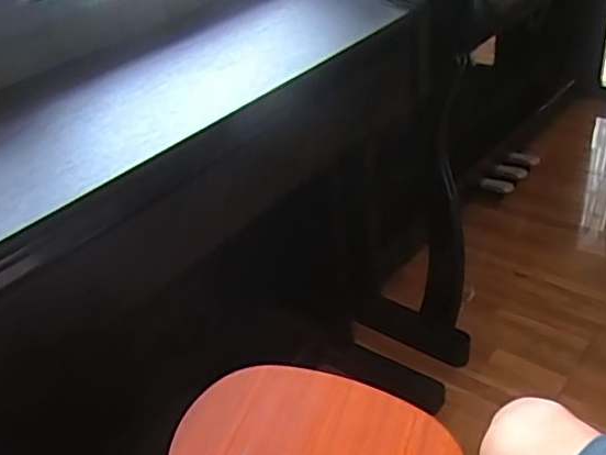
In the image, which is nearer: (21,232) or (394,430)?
(394,430)

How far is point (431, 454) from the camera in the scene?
431 millimetres

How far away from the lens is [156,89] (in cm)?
66.5

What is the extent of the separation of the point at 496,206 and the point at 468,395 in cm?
76.4

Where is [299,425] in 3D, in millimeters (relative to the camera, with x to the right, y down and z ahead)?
(-3, 142, 462)

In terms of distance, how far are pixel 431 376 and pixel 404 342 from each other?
0.11 metres

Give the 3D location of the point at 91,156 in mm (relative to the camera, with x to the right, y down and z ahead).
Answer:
(-186, -62, 564)

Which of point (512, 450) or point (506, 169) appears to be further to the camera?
point (506, 169)

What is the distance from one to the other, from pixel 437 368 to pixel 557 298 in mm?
390

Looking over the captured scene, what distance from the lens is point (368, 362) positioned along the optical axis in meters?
1.37

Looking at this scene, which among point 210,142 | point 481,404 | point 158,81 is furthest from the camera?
point 481,404

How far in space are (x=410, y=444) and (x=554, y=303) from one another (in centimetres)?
122.7

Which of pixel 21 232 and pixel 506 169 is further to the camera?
pixel 506 169

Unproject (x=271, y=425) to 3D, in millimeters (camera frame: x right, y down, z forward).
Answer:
(-23, 142, 463)

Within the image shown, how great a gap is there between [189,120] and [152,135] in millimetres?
43

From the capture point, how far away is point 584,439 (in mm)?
511

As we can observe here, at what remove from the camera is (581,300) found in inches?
61.30

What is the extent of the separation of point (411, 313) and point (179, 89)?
36.39 inches

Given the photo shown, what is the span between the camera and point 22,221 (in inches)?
19.49

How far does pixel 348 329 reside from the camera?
1475mm

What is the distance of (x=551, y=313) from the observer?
1.50m

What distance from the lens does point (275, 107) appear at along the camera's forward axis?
40.00 inches

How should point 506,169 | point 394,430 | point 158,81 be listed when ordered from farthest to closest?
point 506,169 > point 158,81 > point 394,430
